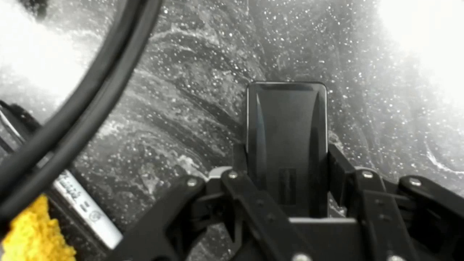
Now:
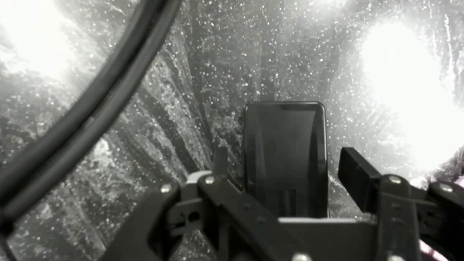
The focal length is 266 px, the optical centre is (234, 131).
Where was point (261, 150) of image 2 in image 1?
moved
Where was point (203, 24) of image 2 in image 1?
[273, 41]
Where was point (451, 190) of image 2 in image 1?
on the gripper
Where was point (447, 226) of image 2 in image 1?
on the gripper
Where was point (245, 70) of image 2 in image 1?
[327, 77]
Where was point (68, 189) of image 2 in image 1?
hidden
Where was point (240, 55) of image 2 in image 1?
[317, 63]
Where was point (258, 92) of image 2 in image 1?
[345, 96]
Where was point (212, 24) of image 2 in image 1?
[282, 39]
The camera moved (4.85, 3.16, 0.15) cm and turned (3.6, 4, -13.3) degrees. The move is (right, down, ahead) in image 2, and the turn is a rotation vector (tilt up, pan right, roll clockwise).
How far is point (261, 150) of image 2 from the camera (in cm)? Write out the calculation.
Same point in image 1: it moved, so can't triangulate
Depth ~ 15.7 cm
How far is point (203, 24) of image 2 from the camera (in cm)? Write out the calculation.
Same point in image 1: (273, 41)
Lens distortion: small
With the camera's turn undone = (273, 41) rotated by (-3.6, -4, 13.3) degrees = (271, 69)
Shift in x = 271 - 203 = 68 px
Pixels from centre = 271 - 234 = 37 px
Depth = (focal length * move right - pixels from centre * move ahead) / shift = (266 * 4.85 - 37 * 0.15) / 68 = (1290.1 - 5.55) / 68 = 1284.55 / 68 = 18.9 cm
